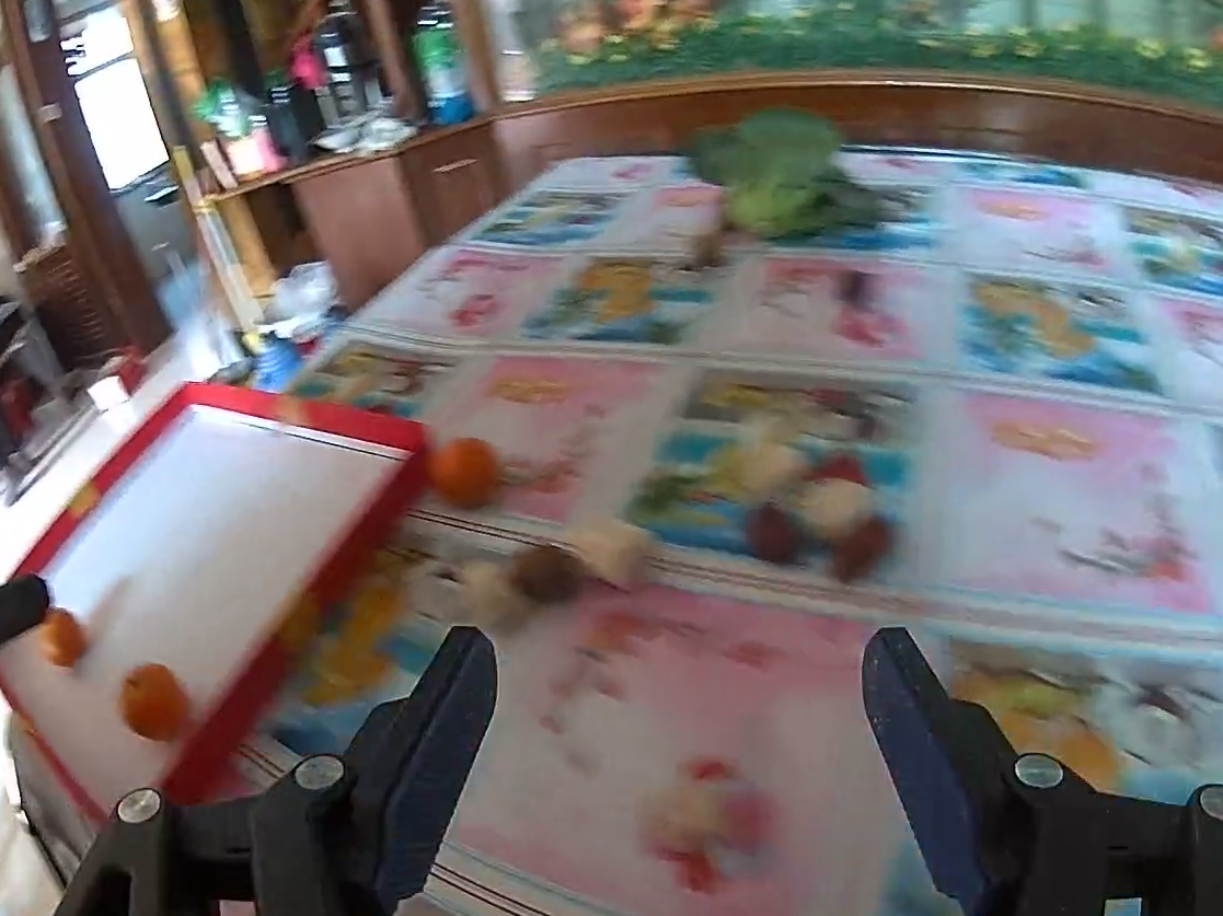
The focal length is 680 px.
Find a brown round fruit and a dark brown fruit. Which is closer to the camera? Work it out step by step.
Brown round fruit: at (153, 700), depth ≈ 21.0 cm
Dark brown fruit: at (550, 577), depth ≈ 26.0 cm
Depths: 21.0 < 26.0
Answer: brown round fruit
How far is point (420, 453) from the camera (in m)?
0.33
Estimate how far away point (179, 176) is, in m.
1.63
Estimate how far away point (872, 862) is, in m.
0.17
